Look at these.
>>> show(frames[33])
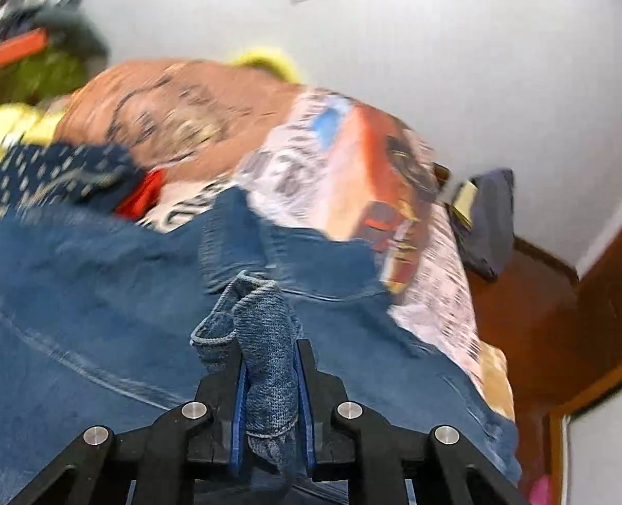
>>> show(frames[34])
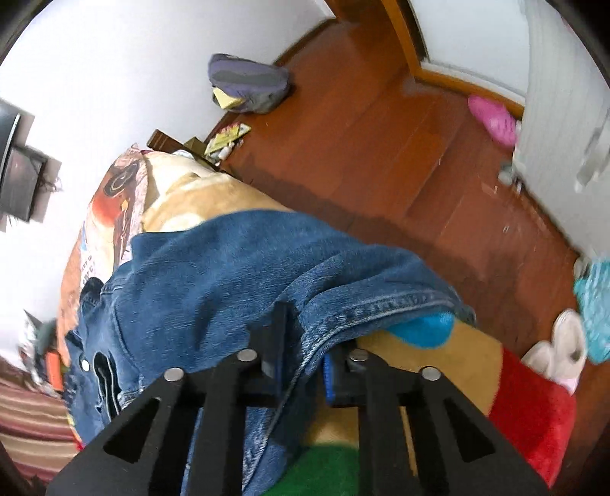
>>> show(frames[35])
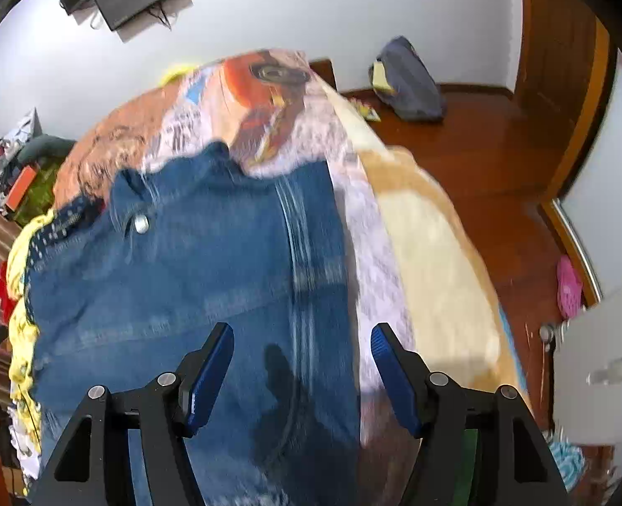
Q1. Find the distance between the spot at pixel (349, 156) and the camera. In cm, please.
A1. I'd estimate 29.0 cm.

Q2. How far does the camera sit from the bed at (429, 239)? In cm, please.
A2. 21.5 cm or so.

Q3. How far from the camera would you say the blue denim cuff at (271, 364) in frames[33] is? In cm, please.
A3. Looks like 9.5 cm.

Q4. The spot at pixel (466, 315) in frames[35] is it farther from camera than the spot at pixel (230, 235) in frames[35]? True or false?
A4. False.

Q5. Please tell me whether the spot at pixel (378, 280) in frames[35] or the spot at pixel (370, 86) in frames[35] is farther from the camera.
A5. The spot at pixel (370, 86) in frames[35] is further away.

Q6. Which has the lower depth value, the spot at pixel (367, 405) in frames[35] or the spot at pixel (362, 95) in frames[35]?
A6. Pretty sure it's the spot at pixel (367, 405) in frames[35].

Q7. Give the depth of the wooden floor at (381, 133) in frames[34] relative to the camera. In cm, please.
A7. Depth: 71.1 cm.

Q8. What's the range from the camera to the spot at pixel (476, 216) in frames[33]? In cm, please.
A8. Maybe 126.9 cm.

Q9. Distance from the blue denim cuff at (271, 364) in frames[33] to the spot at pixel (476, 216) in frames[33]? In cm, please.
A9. I get 140.7 cm.

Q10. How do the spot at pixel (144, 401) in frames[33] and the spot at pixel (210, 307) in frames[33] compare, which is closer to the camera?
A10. Going with the spot at pixel (144, 401) in frames[33].

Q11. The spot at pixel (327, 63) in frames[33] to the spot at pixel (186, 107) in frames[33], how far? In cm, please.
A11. My estimate is 88.3 cm.

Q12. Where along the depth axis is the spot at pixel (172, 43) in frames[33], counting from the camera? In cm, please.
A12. Looks like 114.0 cm.

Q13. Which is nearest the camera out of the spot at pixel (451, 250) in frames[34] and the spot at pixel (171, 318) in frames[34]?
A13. The spot at pixel (171, 318) in frames[34], it seems.

